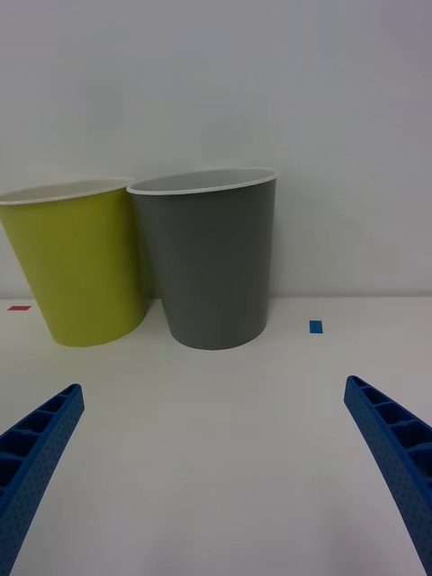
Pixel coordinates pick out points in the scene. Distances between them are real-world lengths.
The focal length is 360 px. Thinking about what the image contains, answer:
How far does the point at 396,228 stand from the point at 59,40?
59.8cm

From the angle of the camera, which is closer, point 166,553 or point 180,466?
point 166,553

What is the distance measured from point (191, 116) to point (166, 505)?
20.32 inches

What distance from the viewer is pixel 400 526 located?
0.270 m

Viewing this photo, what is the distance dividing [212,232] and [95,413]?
25.3 cm

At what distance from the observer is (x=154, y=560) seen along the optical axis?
263mm

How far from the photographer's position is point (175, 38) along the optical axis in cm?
50.2

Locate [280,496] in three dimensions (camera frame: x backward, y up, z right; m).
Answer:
(-0.301, -0.177, 0.058)

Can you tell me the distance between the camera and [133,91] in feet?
1.776

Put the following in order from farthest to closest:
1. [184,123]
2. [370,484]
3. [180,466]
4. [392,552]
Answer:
1. [184,123]
2. [180,466]
3. [370,484]
4. [392,552]

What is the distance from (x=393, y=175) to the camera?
21.19 inches

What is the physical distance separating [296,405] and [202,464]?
0.412ft

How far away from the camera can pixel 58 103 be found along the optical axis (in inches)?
22.27

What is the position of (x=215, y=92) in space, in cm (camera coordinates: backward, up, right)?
(-52.5, 29.7, 0.5)

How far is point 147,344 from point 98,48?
451 millimetres

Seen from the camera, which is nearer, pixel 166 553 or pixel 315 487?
pixel 166 553

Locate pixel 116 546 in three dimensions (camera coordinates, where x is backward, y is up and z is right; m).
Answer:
(-0.274, -0.201, -0.075)

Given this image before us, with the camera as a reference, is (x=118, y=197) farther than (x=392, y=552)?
Yes

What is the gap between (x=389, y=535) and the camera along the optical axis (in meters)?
0.265

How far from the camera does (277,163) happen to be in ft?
1.825

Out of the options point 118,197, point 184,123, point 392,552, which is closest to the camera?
point 392,552

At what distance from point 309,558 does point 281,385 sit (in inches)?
7.56

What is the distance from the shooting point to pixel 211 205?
397 mm
